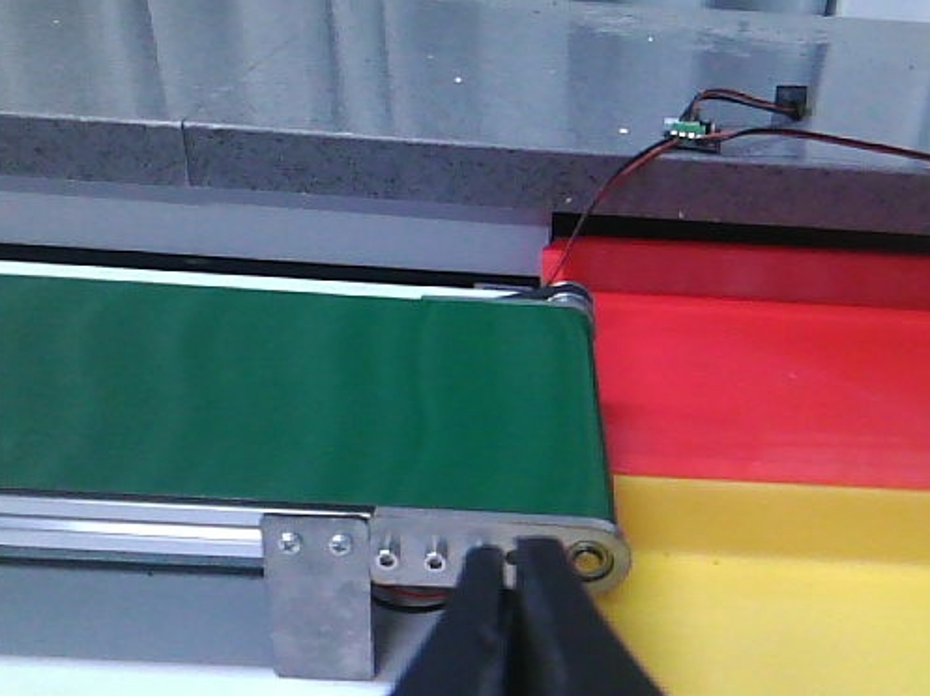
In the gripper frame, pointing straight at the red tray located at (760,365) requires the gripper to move down.
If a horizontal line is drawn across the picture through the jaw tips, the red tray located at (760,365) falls above it.
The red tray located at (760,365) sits 0.425 metres from the gripper's fingertips.
